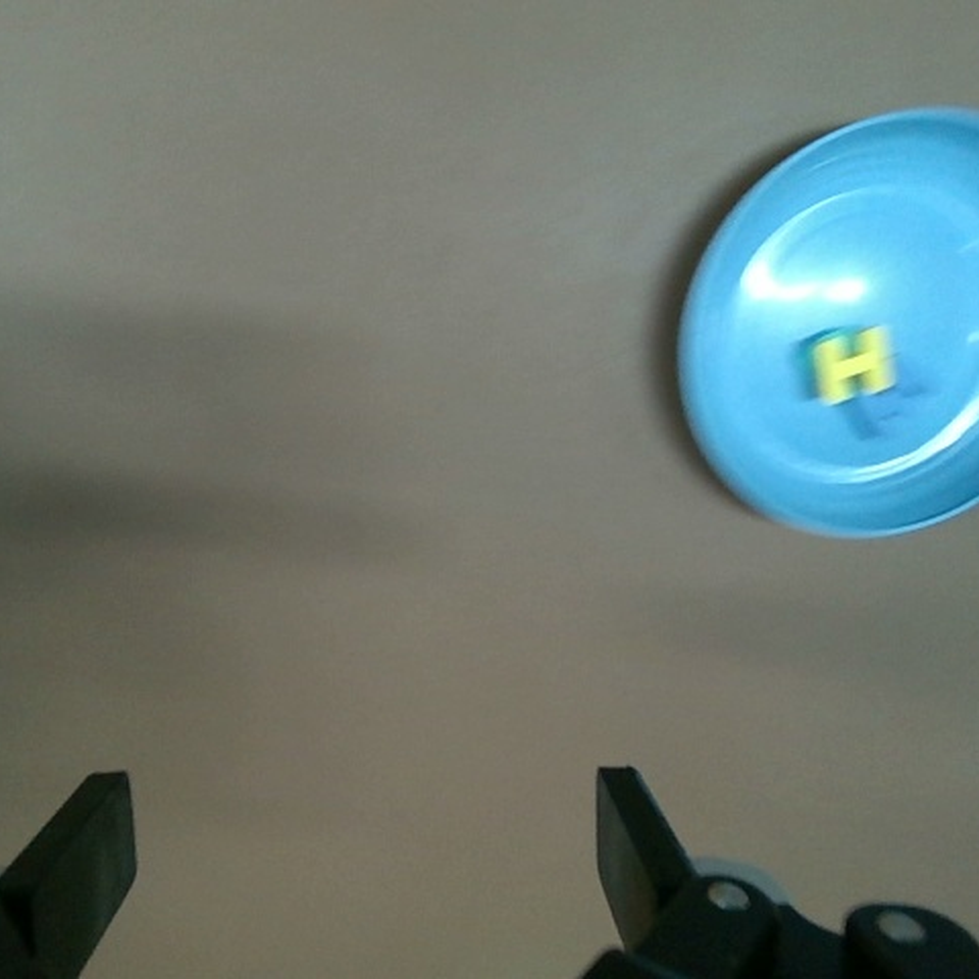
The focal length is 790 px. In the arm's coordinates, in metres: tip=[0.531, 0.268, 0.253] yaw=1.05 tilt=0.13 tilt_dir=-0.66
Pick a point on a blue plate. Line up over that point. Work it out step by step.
Blue plate: at (873, 331)
Where the gripper would land: (401, 485)
Gap right in the image: about 0.229 m
Gap up in the image: about 0.077 m
Image right, in the arm's axes = (cos(yaw), sin(yaw)) = (cos(1.05), sin(1.05)) = (0.498, 0.867)
Image up, in the arm's axes = (-sin(yaw), cos(yaw)) = (-0.867, 0.498)
Move = gap right * image right + gap up * image up = 0.229 * (0.498, 0.867) + 0.077 * (-0.867, 0.498) = (0.047, 0.237) m
Target = tip + move = (0.531, 0.268) + (0.047, 0.237) = (0.578, 0.505) m
Distance to move = sqrt(0.047^2 + 0.237^2) = 0.242 m
Already lined up (within 0.02 m)? 0.242 >= 0.02, so no
